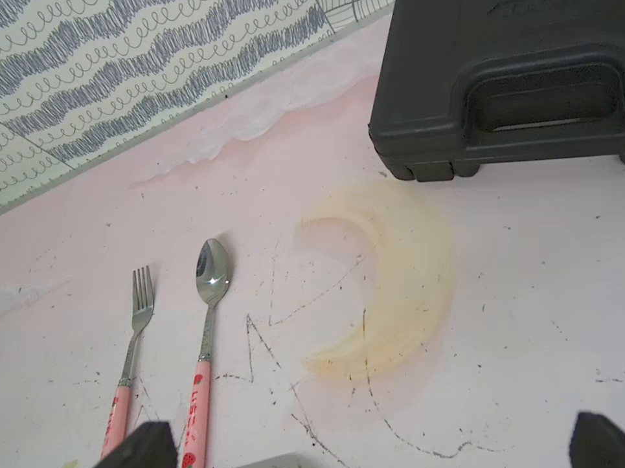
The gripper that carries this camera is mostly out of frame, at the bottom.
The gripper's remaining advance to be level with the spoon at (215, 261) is 25.1 cm.
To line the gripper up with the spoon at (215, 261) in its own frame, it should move 13.5 cm to the left and 13.0 cm down.
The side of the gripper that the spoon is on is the left.
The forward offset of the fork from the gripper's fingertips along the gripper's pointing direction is 27.5 cm.
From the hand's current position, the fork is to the left.
